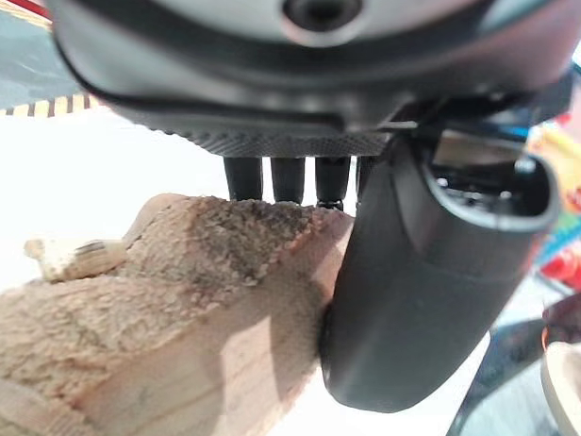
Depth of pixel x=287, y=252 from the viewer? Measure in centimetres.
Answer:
Around 8.7 cm.
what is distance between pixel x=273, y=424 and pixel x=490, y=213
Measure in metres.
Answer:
approx 0.087 m
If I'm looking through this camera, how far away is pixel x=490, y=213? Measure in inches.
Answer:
The camera is 1.9 in from pixel x=490, y=213.
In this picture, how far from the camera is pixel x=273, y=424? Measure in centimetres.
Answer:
About 8.8 cm from the camera.
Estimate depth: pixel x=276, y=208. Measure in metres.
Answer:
Estimated at 0.094 m.
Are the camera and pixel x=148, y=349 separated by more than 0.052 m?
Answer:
Yes.
